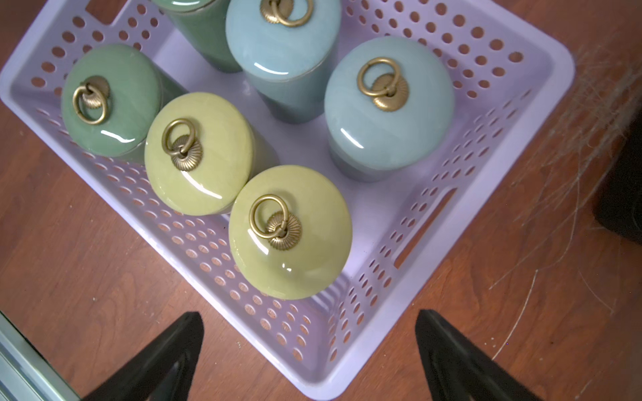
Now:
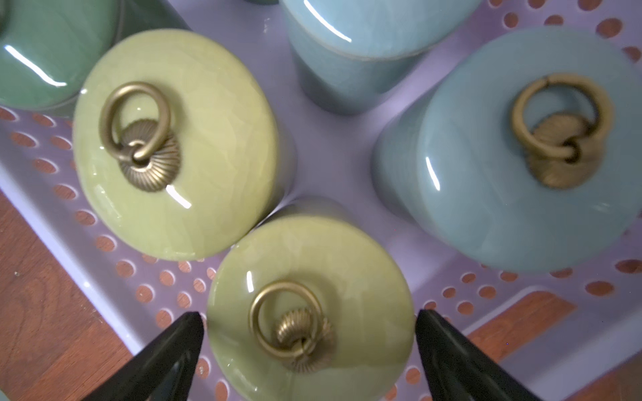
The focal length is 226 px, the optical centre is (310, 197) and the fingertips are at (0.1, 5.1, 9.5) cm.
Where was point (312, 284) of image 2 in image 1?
[281, 196]
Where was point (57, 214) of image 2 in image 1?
[136, 211]
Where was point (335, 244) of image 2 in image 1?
[290, 174]
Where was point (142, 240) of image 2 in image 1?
[186, 201]
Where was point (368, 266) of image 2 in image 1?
[311, 182]
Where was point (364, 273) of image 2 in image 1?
[309, 186]
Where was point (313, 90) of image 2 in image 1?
[277, 111]
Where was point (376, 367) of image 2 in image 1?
[327, 237]
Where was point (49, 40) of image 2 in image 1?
[126, 120]
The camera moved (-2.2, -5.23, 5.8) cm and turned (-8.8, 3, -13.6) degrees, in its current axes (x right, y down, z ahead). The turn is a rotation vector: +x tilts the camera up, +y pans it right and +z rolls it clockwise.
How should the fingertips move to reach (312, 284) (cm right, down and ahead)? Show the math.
Match in image 1: (281, 196)
Lens distortion: small
Corrected for the turn = (281, 196) rotated by (8.8, -3, 13.6) degrees = (274, 153)
Disparity in y = 153 - 284 = -131 px
Pixels from centre = 153 - 197 = -44 px
Depth = (focal length · move down - pixels from centre · move ahead) / disparity = (226 · (-5.23) - (-44) · 5.8) / (-131) = (-1181.98 - (-255.2)) / (-131) = -926.78 / (-131) = 7.1 cm
Right of the camera = (x - centre x) · depth / focal length = (312 - 310) · 7.1 / 226 = 0.1 cm
Down from the camera = (y - centre y) · depth / focal length = (284 - 197) · 7.1 / 226 = 2.7 cm
From the fingertips = (right, down, depth) - fingertips = (0.1, 2.7, 7.1) - (0.1, 5.1, 9.5) = (0.0, -2.4, -2.4) cm
Between the fingers? no
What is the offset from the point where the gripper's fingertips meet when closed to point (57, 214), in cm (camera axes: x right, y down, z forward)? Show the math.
Match in image 1: (136, 211)
Lens distortion: small
Corrected for the turn = (136, 211) rotated by (8.8, -3, 13.6) degrees = (119, 131)
Disparity in y = 131 - 214 = -83 px
Pixels from centre = 131 - 197 = -66 px
Depth = (focal length · move down - pixels from centre · move ahead) / disparity = (226 · (-5.23) - (-66) · 5.8) / (-83) = (-1181.98 - (-382.8)) / (-83) = -799.18 / (-83) = 9.6 cm
Right of the camera = (x - centre x) · depth / focal length = (57 - 310) · 9.6 / 226 = -10.7 cm
Down from the camera = (y - centre y) · depth / focal length = (214 - 197) · 9.6 / 226 = 0.7 cm
From the fingertips = (right, down, depth) - fingertips = (-10.7, 0.7, 9.6) - (0.1, 5.1, 9.5) = (-10.8, -4.4, 0.1) cm
Between the fingers? no
